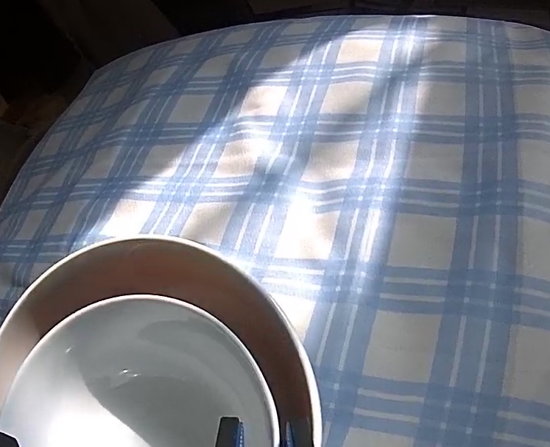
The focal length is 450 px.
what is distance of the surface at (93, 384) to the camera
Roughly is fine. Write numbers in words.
Fifteen centimetres
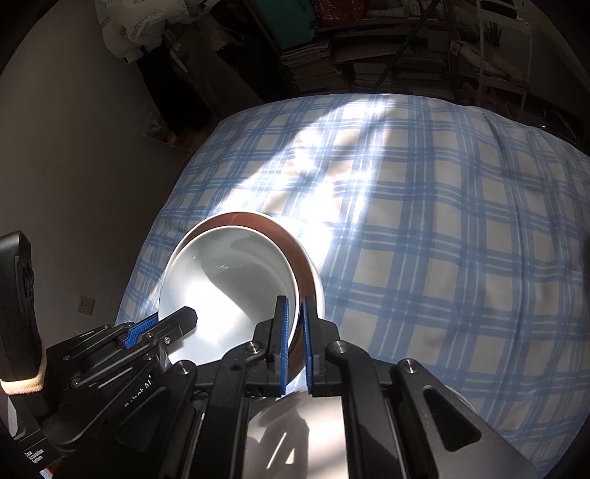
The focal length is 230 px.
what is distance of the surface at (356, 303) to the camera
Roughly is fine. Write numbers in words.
Seventeen centimetres
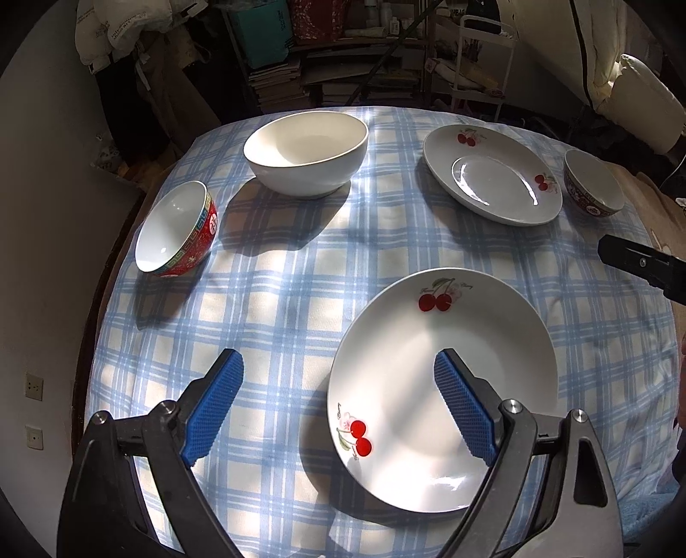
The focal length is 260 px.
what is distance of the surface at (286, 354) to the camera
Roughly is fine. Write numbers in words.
Twenty-one centimetres
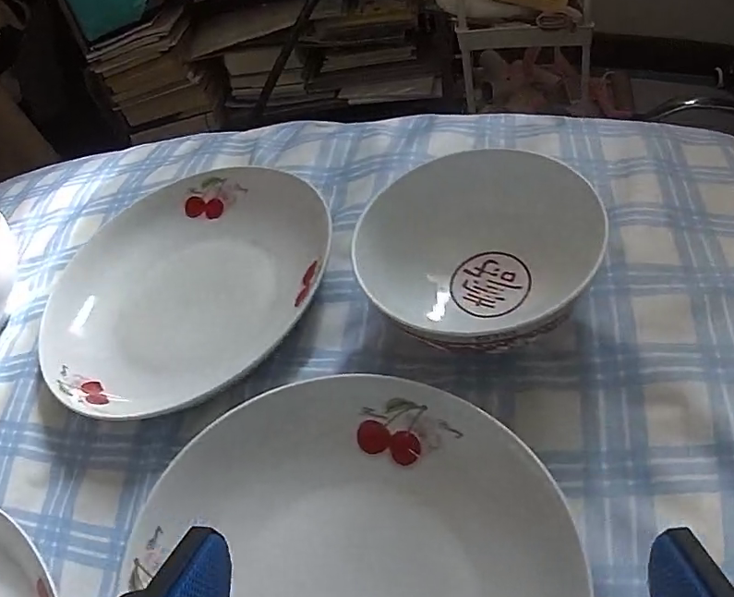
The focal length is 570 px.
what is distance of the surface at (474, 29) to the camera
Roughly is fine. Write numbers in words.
Seventy-five centimetres
